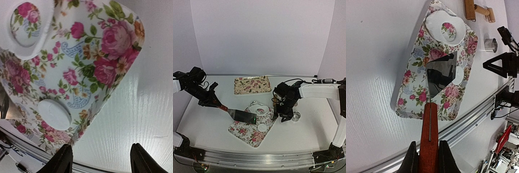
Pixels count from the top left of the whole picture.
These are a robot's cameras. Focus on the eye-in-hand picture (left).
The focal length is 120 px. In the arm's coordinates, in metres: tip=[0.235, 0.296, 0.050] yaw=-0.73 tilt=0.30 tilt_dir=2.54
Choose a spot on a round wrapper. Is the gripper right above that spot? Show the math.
Round wrapper: at (55, 114)
Where the gripper would land: (117, 111)
Offset right in the picture: about -0.082 m
Offset up in the picture: about -0.017 m
Picture right, in the arm's axes = (cos(yaw), sin(yaw)) = (cos(-0.73), sin(-0.73)) = (0.745, -0.667)
Picture up, in the arm's axes = (-sin(yaw), cos(yaw)) = (0.667, 0.745)
Move = offset right * picture right + offset up * picture up = -0.082 * (0.745, -0.667) + (-0.017) * (0.667, 0.745) = (-0.072, 0.042) m
Target = tip + move = (0.235, 0.296) + (-0.072, 0.042) = (0.163, 0.338) m
Length of the move = sqrt((-0.072)^2 + 0.042^2) = 0.083 m
Lined up (within 0.02 m)? 0.083 >= 0.02, so no
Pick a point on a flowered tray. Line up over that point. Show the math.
Flowered tray: at (108, 54)
Where the gripper would land: (117, 111)
Offset right in the picture: about -0.011 m
Offset up in the picture: about 0.064 m
Picture right, in the arm's axes = (cos(yaw), sin(yaw)) = (cos(-0.73), sin(-0.73)) = (0.745, -0.667)
Picture up, in the arm's axes = (-sin(yaw), cos(yaw)) = (0.667, 0.745)
Move = offset right * picture right + offset up * picture up = -0.011 * (0.745, -0.667) + 0.064 * (0.667, 0.745) = (0.034, 0.055) m
Target = tip + move = (0.235, 0.296) + (0.034, 0.055) = (0.269, 0.351) m
Length of the move = sqrt(0.034^2 + 0.055^2) = 0.065 m
Lined up before the move (within 0.02 m)? 0.065 >= 0.02, so no
